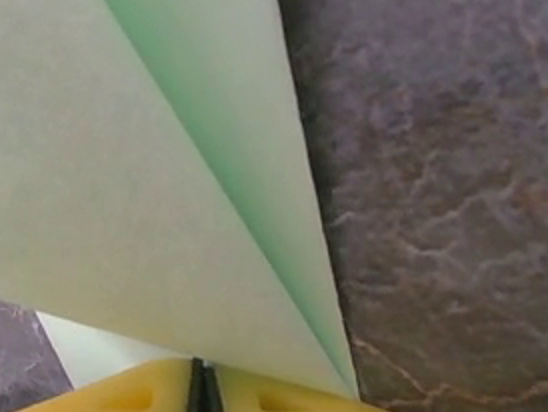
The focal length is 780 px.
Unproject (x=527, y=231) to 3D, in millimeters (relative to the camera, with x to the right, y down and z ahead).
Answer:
(19, 2, 63)

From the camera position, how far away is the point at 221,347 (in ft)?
0.26

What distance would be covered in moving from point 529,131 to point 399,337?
0.03m

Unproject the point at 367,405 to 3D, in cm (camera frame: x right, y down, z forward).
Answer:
(0.9, 1.9, 8.1)

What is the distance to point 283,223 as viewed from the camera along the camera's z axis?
0.07 metres

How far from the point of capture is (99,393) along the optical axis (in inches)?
3.19

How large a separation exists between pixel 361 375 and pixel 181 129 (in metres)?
0.03

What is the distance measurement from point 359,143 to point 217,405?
33 millimetres

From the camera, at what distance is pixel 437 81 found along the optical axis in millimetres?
61

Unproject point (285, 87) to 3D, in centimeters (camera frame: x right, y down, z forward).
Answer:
(0.1, -1.1, 6.9)

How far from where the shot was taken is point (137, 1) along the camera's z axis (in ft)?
0.24

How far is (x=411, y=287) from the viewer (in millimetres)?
72

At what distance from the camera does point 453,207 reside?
2.58 inches

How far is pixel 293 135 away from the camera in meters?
0.07

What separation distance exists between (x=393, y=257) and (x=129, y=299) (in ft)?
0.08

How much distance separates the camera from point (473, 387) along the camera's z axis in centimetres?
7.3

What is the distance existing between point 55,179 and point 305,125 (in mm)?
23
